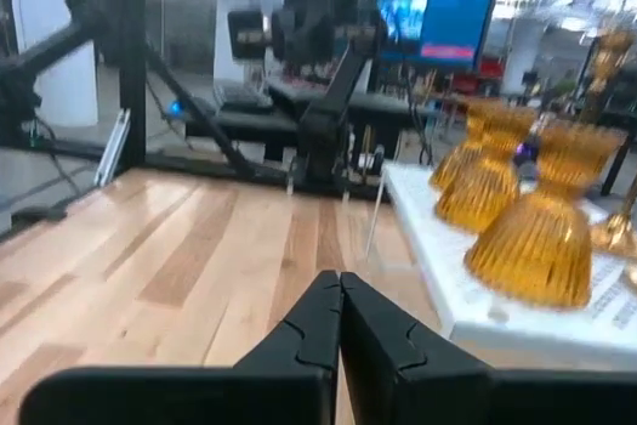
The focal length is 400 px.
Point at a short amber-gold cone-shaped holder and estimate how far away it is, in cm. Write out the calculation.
Position in the image: (528, 259)
Edge pixels: (522, 300), (560, 121)
Span in the image = √((560 - 522)² + (300 - 121)²) = 183 px
Actual span ≈ 10.6 cm
Depth = focal length · actual span / span in the image = 400 · 10.6 / 183 = 23.2 cm
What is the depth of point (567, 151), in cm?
22.0
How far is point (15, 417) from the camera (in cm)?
25.7
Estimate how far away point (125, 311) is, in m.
0.369
